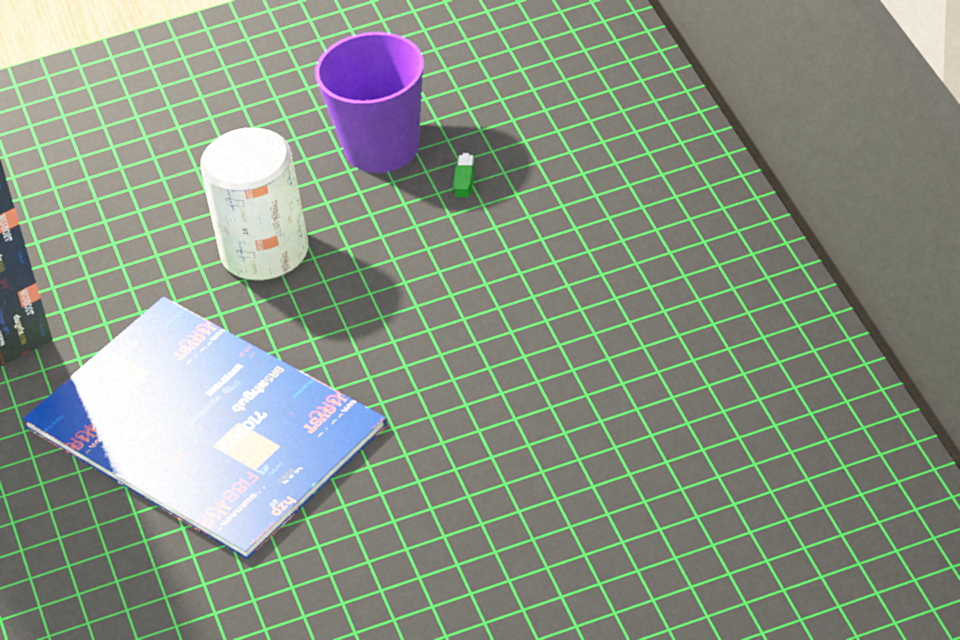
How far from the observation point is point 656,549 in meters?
2.080

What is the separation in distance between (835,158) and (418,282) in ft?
1.173

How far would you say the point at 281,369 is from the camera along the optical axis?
223.4cm

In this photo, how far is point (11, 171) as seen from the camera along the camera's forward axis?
2.448 metres

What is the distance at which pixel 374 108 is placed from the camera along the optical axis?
91.90 inches

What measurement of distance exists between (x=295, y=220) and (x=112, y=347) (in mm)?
182

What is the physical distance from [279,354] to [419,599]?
28.7 centimetres

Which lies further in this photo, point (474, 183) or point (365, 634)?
point (474, 183)

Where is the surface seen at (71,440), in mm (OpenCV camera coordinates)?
(-321, 95, 2201)

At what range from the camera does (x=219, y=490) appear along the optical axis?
7.051ft

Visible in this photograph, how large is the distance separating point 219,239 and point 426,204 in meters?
0.183

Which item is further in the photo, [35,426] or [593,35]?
[593,35]

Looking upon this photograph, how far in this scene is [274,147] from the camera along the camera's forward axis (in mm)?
2271

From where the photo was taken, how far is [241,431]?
7.187 feet

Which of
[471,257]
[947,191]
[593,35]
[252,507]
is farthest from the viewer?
[593,35]

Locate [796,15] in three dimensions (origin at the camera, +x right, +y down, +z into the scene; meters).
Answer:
(0.248, -0.239, 2.193)

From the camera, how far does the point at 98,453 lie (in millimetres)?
2188
